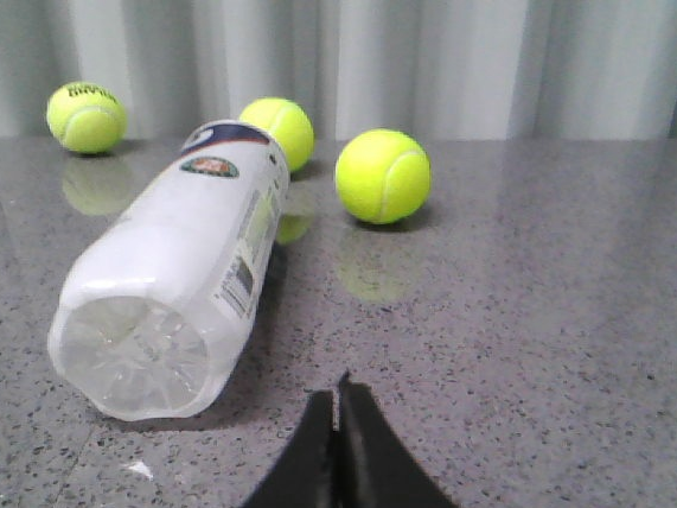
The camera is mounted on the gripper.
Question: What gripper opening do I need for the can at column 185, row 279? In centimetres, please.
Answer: 6.9

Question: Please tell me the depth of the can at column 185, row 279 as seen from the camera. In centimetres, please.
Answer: 21.1

